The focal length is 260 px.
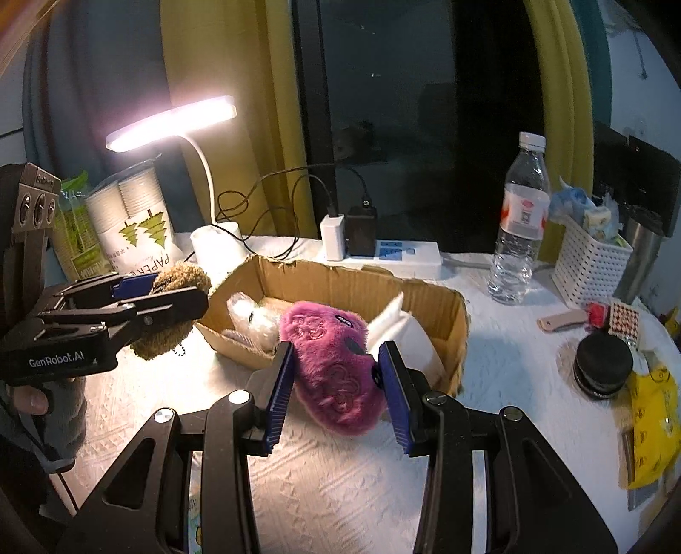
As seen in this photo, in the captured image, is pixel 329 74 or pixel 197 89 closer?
pixel 197 89

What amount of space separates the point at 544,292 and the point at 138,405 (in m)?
0.581

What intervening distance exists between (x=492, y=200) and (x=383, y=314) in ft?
2.583

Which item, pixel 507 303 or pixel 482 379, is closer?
pixel 482 379

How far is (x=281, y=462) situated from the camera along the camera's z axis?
0.601ft

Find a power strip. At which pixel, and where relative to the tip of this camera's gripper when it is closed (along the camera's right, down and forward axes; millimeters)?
(404, 252), offset (104, -78, 265)

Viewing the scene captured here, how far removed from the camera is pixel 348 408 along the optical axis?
0.102 metres

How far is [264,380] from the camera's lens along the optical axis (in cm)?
9.0

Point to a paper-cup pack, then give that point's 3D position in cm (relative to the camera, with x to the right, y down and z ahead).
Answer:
[136,225], at (-33.6, -8.9, 33.9)

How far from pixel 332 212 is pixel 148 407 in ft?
1.187

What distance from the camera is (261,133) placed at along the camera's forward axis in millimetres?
510

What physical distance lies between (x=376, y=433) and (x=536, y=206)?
0.947 ft

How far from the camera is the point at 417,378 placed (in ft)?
0.302

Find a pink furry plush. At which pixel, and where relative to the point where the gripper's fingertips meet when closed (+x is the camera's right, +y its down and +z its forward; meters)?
[330, 362], offset (-0.004, -0.001, -0.021)

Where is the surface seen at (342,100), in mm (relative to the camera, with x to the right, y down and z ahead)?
(17, -500, 614)

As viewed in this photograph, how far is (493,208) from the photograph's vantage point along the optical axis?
0.761 meters

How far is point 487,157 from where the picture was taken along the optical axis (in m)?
0.672

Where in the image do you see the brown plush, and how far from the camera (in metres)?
(178,277), 0.141 metres

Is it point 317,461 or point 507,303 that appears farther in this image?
point 507,303

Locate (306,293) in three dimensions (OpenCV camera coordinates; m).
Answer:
(-0.038, 0.019, 0.328)

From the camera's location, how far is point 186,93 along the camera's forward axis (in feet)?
1.224
